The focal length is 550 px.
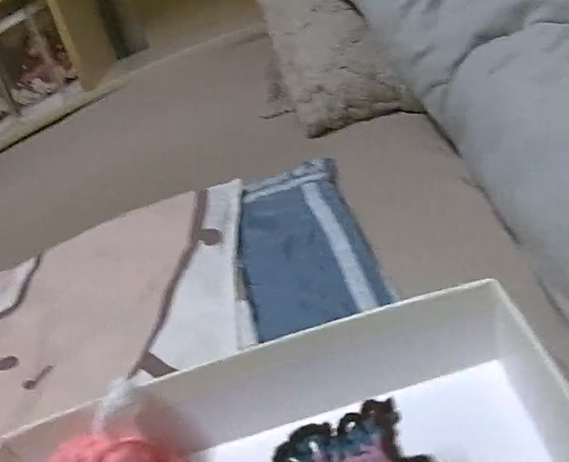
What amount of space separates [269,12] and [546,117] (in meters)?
0.486

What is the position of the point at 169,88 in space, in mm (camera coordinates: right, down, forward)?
(-190, -237, 868)

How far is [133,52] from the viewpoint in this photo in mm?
1180

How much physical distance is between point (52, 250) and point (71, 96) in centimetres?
60.2

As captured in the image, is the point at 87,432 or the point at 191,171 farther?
the point at 191,171

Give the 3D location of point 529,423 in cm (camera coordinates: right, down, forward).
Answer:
(11.0, 8.4, 21.9)

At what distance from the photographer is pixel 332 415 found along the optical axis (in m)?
0.257

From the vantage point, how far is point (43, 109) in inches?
39.62

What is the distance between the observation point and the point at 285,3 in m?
0.670

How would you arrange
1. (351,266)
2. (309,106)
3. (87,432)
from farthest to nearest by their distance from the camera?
(309,106)
(351,266)
(87,432)

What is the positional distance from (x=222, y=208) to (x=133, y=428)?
0.792 feet

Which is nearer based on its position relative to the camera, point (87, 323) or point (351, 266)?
point (351, 266)

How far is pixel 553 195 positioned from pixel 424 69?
0.198m

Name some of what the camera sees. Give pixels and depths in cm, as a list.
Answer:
- box [542, 363]: 19.4 cm

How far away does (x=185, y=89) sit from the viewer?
0.840 meters

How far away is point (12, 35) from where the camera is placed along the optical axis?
0.973 meters

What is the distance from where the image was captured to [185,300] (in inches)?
14.14

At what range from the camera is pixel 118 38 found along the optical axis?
3.853 ft
